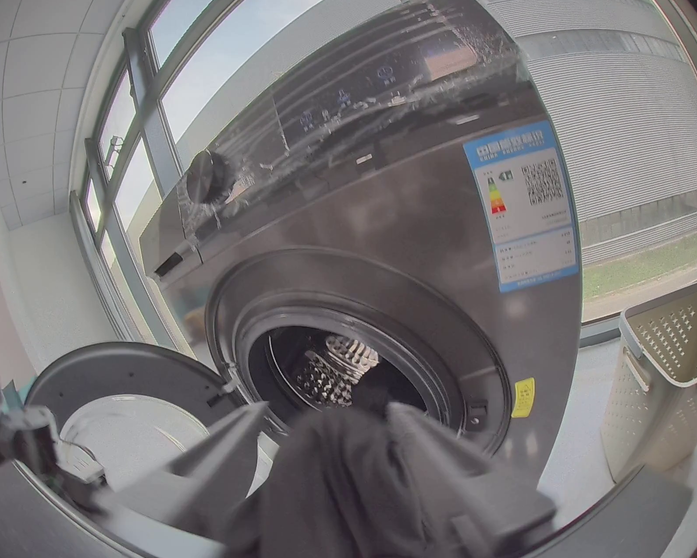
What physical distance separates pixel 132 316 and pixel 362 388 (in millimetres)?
3358

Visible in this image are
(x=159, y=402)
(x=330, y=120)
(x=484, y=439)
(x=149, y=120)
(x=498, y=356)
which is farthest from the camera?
(x=149, y=120)

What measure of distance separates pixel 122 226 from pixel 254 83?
7.231 feet

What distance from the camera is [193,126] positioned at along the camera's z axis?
96.5cm

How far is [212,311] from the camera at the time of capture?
308 millimetres

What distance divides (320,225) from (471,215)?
0.118 meters

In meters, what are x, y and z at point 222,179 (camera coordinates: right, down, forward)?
(-0.128, -0.104, 0.203)

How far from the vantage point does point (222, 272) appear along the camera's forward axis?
260mm

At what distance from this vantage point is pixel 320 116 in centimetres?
15.0

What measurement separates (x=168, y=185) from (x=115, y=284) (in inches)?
99.21

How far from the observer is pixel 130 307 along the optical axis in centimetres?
210.3

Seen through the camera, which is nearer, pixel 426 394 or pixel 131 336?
pixel 426 394

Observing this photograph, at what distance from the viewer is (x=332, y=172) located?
0.550 ft

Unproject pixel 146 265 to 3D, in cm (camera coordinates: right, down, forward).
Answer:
(-37.7, -2.9, 33.1)

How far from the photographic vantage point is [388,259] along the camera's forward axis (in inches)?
7.19

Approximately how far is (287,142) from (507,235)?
0.181 m

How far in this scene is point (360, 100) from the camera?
0.449 feet

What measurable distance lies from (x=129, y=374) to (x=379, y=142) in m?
0.440

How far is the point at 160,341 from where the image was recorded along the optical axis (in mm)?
1887

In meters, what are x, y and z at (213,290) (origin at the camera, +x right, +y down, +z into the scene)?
(-0.187, 0.015, 0.284)

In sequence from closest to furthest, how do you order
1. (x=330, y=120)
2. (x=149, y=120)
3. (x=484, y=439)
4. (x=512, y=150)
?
(x=512, y=150) < (x=330, y=120) < (x=484, y=439) < (x=149, y=120)

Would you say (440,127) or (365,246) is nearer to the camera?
(440,127)

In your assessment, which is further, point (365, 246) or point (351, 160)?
point (365, 246)
